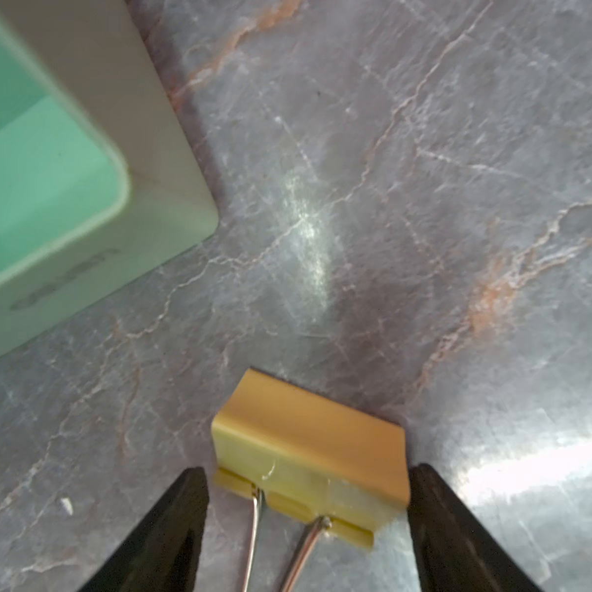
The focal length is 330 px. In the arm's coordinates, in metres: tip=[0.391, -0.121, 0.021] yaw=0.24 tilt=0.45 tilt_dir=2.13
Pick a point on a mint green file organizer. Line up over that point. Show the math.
Mint green file organizer: at (22, 188)
Going straight down, the gripper lands at: (307, 480)
Error right in the picture ≈ -0.096 m
Error up in the picture ≈ 0.083 m
Picture right, in the arm's axes = (cos(yaw), sin(yaw)) = (cos(0.24), sin(0.24)) = (0.971, 0.238)
Picture up, in the arm's axes = (-sin(yaw), cos(yaw)) = (-0.238, 0.971)
Move = error right × picture right + error up × picture up = -0.096 × (0.971, 0.238) + 0.083 × (-0.238, 0.971) = (-0.113, 0.058) m
Target = tip + move = (0.391, -0.121) + (-0.113, 0.058) = (0.278, -0.063) m
Length of the move = √((-0.113)² + 0.058²) = 0.127 m
Lined up already (within 0.02 m)? 0.127 ≥ 0.02, so no
